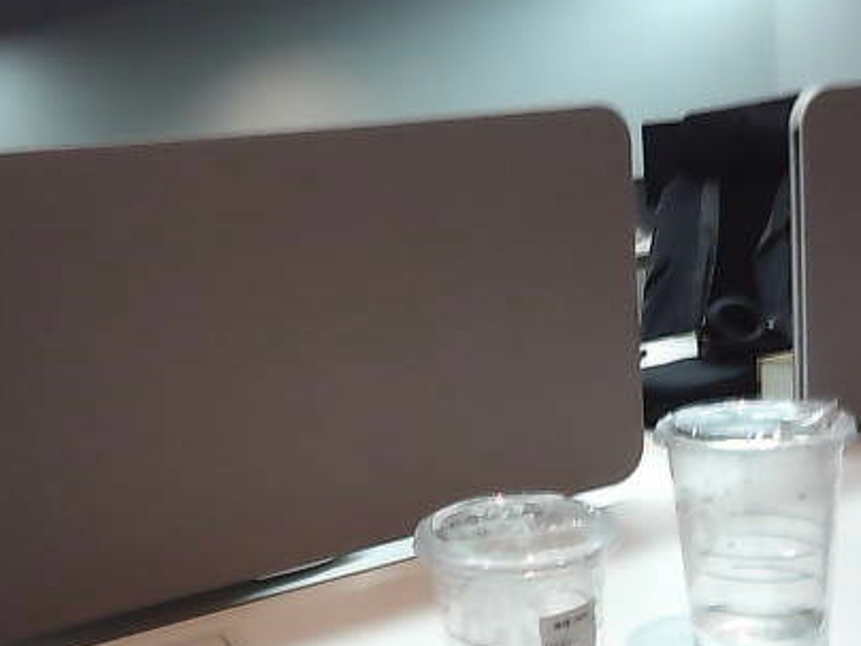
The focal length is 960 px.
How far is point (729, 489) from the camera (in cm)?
50.0
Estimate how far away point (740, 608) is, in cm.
51.6
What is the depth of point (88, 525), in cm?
71.5
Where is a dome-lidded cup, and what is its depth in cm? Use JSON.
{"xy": [523, 638], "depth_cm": 45.1}
